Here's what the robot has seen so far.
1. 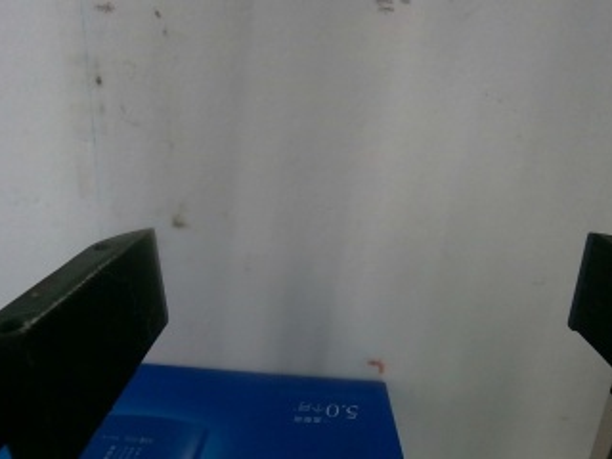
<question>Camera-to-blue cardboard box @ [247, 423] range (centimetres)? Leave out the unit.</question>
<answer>20.1</answer>
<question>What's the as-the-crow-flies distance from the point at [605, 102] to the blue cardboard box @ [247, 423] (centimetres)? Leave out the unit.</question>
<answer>23.5</answer>
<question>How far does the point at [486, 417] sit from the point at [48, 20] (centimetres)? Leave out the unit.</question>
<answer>31.5</answer>
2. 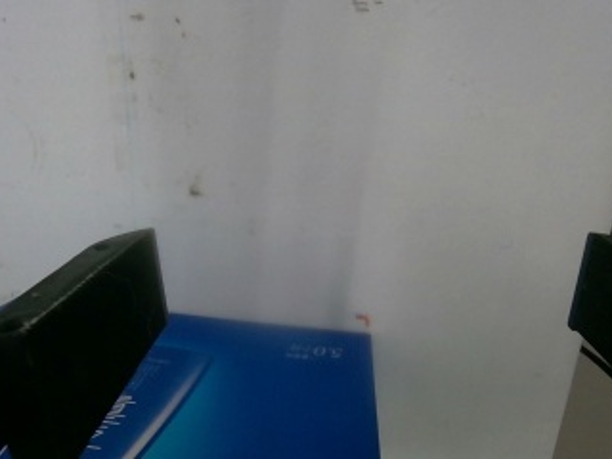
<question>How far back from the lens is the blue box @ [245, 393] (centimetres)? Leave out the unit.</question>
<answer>21.1</answer>
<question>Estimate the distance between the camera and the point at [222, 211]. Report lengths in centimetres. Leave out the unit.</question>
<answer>26.5</answer>
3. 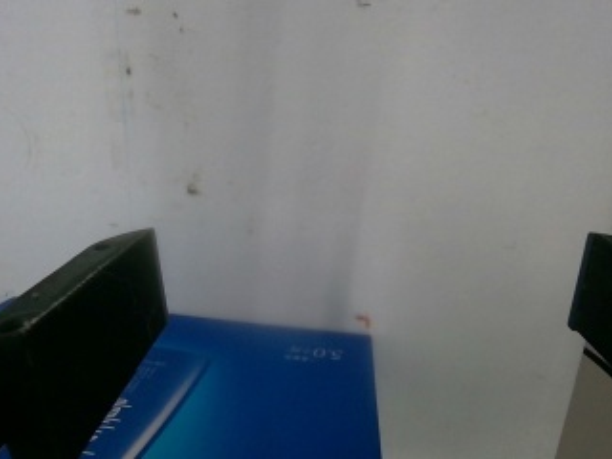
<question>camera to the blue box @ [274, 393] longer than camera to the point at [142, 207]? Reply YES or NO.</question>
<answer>NO</answer>
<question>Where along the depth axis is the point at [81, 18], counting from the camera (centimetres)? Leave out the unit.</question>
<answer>23.9</answer>
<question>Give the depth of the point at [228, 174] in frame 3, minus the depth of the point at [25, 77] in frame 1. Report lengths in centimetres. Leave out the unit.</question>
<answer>5.3</answer>
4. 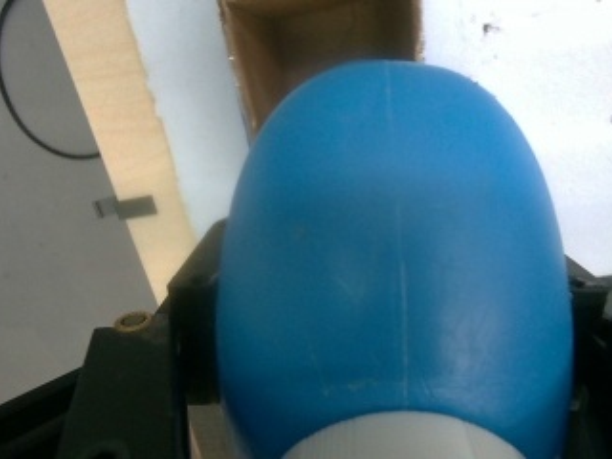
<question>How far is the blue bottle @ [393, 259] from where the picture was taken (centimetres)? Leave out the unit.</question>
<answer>6.2</answer>
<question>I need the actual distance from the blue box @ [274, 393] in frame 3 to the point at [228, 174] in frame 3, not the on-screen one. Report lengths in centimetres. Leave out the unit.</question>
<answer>12.7</answer>
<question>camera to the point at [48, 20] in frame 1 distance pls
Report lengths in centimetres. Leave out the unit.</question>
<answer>19.3</answer>
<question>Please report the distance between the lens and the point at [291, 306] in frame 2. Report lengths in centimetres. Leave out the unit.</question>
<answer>27.8</answer>
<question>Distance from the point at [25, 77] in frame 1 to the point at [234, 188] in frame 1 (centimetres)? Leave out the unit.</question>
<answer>10.9</answer>
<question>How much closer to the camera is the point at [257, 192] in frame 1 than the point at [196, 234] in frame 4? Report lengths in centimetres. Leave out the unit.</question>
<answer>23.7</answer>
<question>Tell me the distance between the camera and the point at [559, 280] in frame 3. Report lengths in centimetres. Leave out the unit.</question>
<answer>25.1</answer>
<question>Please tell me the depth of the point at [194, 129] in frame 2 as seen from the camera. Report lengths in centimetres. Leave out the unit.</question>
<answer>25.3</answer>
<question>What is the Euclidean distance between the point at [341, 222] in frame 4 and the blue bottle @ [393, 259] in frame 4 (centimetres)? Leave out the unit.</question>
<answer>1.0</answer>
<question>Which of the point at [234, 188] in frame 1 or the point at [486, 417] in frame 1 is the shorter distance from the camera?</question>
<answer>point at [234, 188] in frame 1</answer>
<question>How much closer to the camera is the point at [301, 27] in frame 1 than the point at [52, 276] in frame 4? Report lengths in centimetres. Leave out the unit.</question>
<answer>106.1</answer>
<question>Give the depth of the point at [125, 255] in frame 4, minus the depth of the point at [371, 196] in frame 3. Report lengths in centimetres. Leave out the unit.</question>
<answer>95.4</answer>
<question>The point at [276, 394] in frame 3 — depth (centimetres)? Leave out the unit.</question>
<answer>20.9</answer>
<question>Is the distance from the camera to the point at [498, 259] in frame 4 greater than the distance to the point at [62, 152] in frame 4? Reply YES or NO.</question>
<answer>NO</answer>
